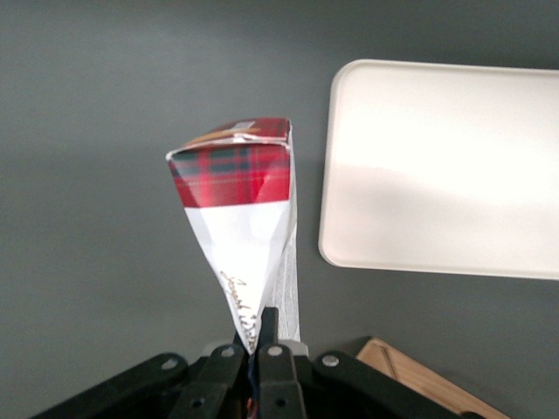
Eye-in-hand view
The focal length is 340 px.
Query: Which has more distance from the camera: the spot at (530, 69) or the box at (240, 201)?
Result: The spot at (530, 69).
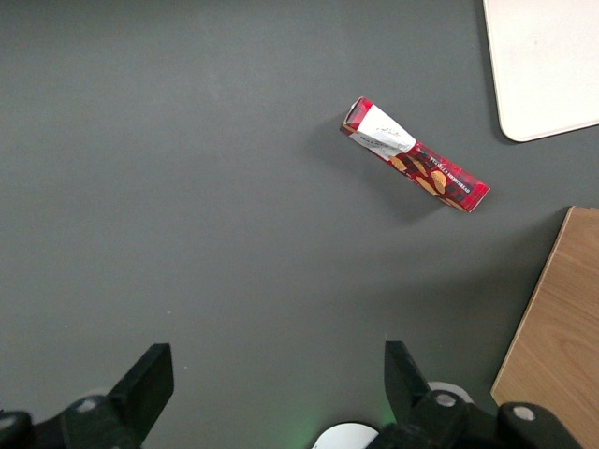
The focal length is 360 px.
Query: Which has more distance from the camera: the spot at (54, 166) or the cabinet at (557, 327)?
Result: The spot at (54, 166).
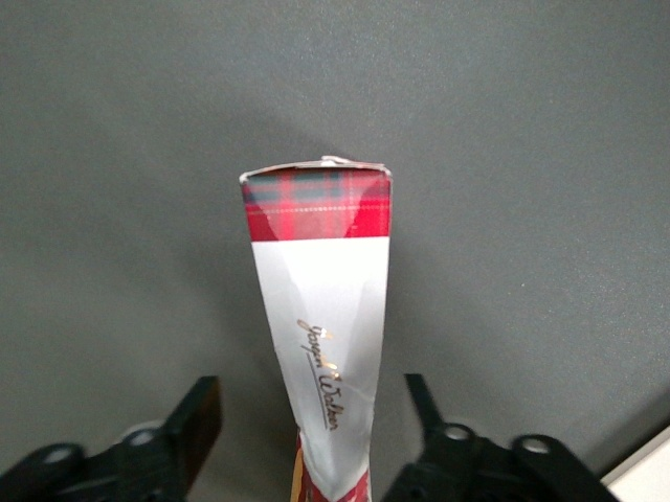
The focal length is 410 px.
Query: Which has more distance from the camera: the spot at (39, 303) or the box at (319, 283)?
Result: The spot at (39, 303).
